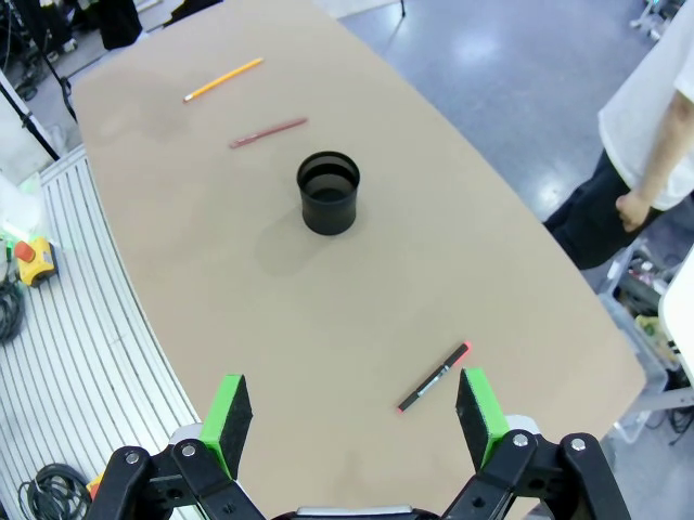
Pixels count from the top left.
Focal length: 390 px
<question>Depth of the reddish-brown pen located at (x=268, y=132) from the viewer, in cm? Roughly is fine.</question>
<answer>It's about 65cm away.</answer>
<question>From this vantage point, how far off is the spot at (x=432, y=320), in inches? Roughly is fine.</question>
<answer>It's 21in away.</answer>
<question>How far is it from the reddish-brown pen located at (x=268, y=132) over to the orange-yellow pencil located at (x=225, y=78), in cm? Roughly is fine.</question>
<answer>About 18cm.</answer>
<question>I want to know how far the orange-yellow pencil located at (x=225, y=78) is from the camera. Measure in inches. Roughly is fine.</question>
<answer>It's about 27in away.</answer>
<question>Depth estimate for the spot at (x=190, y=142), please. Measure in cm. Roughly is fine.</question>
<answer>About 64cm.</answer>
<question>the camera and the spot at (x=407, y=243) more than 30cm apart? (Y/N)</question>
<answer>Y</answer>
